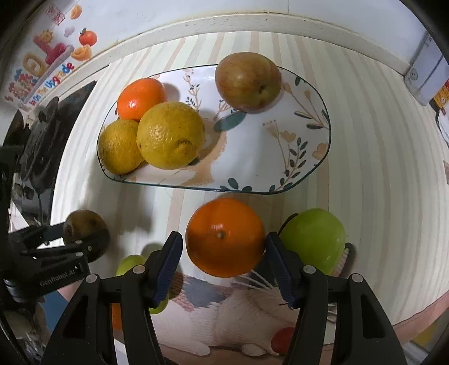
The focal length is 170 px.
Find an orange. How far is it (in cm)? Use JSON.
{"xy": [225, 233], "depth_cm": 10.8}
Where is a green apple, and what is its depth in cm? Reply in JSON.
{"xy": [315, 233], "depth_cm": 10.0}
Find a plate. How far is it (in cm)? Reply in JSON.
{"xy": [264, 152], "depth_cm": 16.1}
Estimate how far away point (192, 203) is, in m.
0.17
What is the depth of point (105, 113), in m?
0.23
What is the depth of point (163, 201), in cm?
17.8
